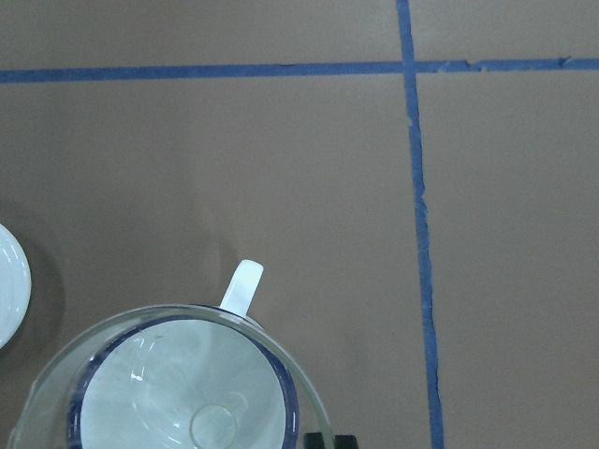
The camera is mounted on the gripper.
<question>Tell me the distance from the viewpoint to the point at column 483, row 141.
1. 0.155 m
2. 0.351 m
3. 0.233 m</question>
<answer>2</answer>
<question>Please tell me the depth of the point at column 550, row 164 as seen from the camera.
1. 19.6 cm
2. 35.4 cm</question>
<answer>2</answer>
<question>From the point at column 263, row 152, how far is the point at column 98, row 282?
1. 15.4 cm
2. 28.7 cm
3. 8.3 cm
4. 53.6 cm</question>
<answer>1</answer>
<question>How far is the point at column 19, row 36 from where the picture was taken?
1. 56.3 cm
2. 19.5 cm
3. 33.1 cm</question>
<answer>3</answer>
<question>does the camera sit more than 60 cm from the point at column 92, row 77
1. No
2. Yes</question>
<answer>1</answer>
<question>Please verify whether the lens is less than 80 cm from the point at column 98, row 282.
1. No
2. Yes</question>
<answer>2</answer>
